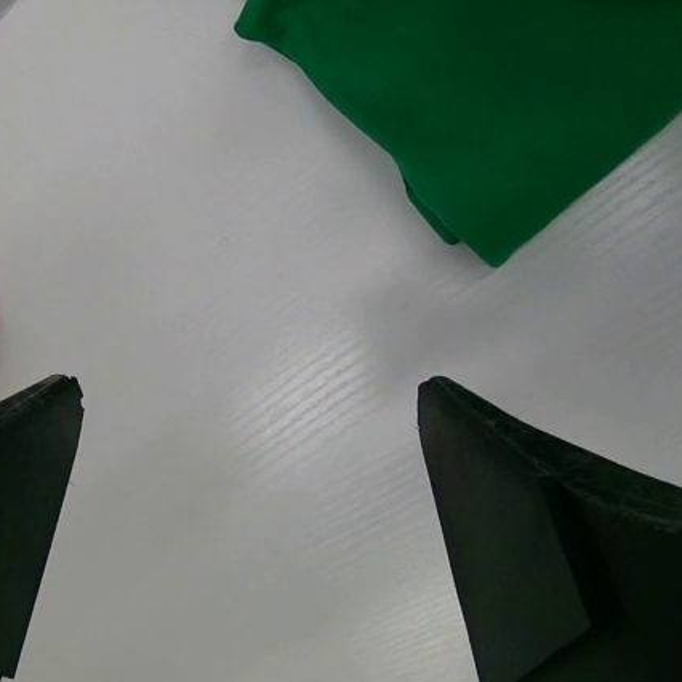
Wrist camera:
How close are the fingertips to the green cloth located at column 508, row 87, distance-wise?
Distance is 16.8 centimetres.
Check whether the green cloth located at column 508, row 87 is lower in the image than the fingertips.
No.
